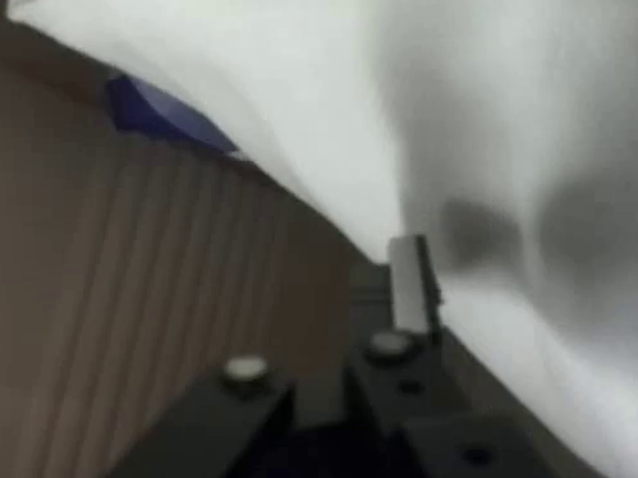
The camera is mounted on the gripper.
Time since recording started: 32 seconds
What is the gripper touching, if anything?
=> One of its fingertips appears to be touching the edge of the white fabric.
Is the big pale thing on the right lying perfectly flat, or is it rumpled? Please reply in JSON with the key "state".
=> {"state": "rumpled"}
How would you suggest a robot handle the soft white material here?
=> Pinch an edge and lift gently
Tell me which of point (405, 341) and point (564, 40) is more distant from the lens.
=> point (564, 40)
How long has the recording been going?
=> 32 seconds
